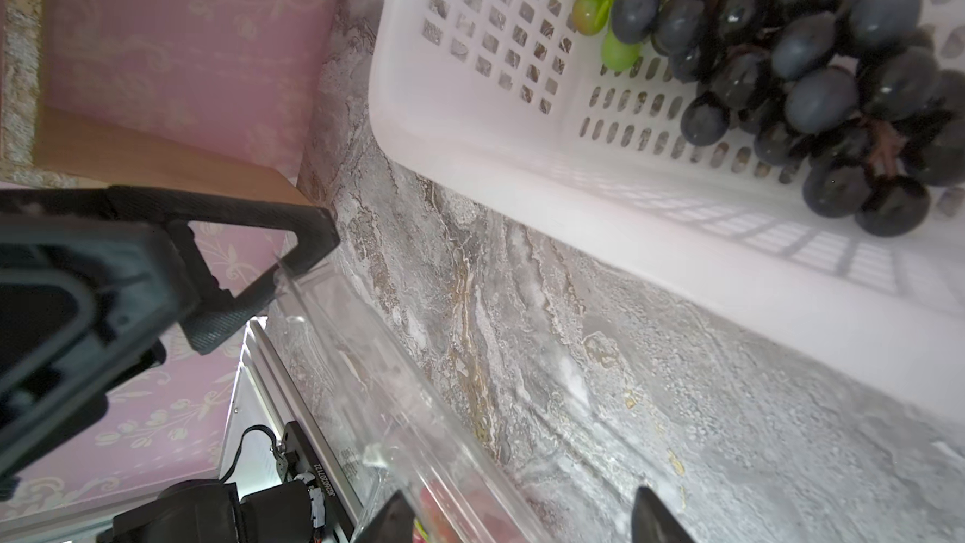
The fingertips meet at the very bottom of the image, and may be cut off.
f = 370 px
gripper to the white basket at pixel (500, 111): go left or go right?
Left
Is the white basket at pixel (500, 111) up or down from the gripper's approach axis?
Up
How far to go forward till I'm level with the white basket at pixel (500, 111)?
Roughly 6.1 in
